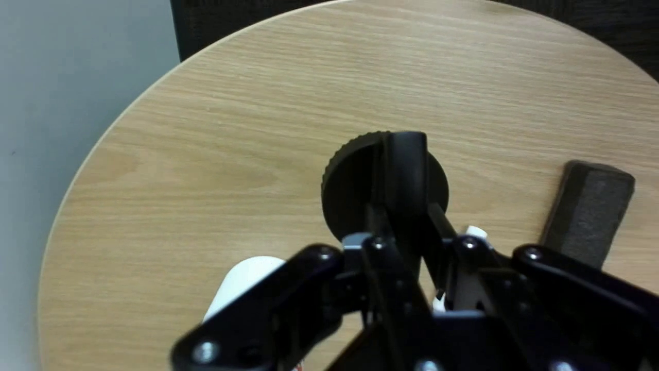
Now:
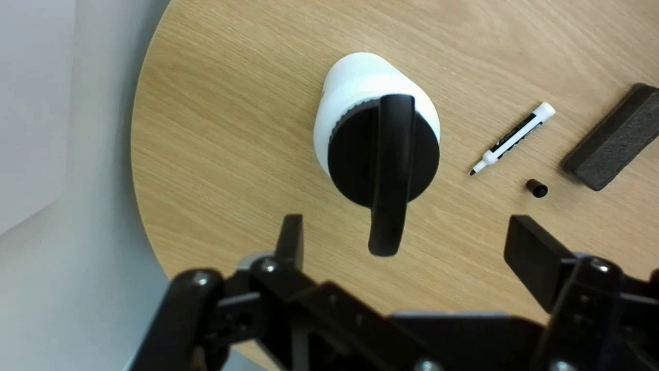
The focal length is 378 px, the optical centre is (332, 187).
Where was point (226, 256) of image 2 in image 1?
out of view
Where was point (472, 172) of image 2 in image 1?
hidden
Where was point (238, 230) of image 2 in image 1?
out of view
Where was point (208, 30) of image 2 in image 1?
[83, 302]
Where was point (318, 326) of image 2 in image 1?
on the gripper
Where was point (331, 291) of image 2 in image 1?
on the gripper
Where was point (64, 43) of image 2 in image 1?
out of view
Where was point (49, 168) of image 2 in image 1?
out of view
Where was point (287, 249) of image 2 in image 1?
on the gripper
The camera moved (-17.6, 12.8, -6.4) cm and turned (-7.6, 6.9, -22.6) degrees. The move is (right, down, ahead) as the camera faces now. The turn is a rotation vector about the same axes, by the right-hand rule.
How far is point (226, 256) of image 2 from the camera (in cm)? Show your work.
In image 1: out of view, so can't triangulate
Depth ~ 54.4 cm
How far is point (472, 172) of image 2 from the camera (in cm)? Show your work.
In image 1: hidden, so can't triangulate
Depth ~ 48.0 cm
